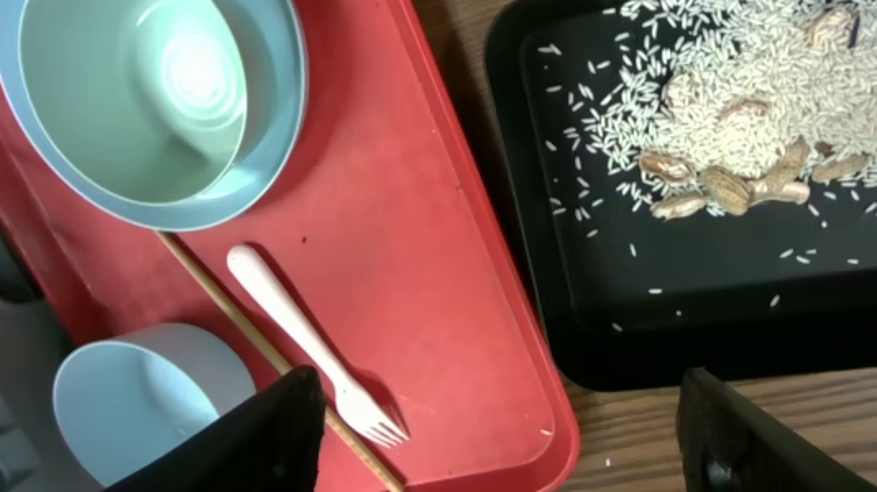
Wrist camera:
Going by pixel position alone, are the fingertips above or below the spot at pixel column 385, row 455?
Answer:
The fingertips appear above the spot at pixel column 385, row 455 in the image.
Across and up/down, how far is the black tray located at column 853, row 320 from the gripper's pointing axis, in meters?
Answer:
Shift 0.174 m right and 0.093 m down.
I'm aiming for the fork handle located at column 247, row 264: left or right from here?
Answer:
Left.
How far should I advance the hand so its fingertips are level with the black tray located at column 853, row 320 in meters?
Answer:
0.141 m ahead.
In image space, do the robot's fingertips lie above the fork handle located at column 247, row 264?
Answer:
No.
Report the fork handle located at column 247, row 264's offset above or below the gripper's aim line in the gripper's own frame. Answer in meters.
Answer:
Shift 0.094 m down.
